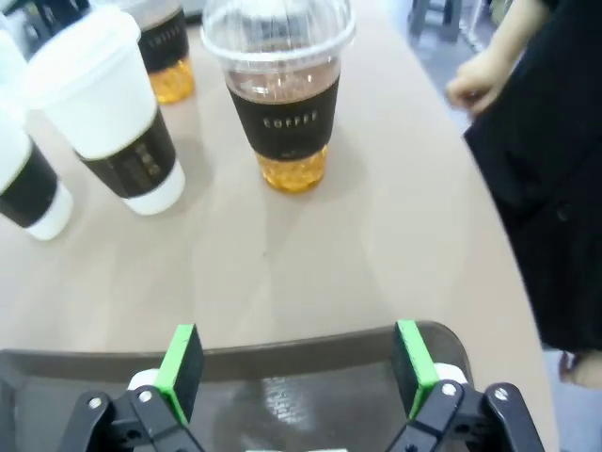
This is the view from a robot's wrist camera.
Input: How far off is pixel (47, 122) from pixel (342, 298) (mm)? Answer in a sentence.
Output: Measured in 3D, the distance from pixel (342, 298) to pixel (47, 122) is 472 mm.
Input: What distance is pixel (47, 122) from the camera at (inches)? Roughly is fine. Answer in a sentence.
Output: From the lens, pixel (47, 122) is about 15 in away.
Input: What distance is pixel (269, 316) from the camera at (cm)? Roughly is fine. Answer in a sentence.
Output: From the lens, pixel (269, 316) is about 24 cm away.
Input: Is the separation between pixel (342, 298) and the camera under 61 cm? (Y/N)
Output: Y
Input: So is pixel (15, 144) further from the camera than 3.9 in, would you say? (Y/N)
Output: Y
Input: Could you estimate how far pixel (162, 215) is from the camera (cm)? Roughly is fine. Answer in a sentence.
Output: Measured from the camera, pixel (162, 215) is 29 cm away.
